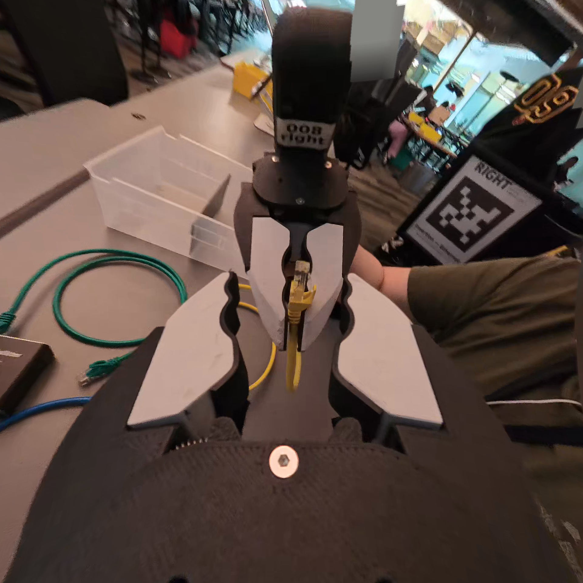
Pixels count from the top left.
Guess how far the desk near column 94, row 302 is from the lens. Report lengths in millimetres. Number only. 314
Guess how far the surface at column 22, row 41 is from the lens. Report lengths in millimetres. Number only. 563
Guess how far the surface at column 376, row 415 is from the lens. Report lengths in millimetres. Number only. 63
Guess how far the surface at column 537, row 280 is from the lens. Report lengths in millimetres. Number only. 319
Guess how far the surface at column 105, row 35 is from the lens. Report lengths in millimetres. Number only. 814
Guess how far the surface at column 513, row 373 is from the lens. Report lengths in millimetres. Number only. 291
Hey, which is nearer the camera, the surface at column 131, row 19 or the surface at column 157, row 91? surface at column 157, row 91
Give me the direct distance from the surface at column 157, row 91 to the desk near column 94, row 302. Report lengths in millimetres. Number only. 941
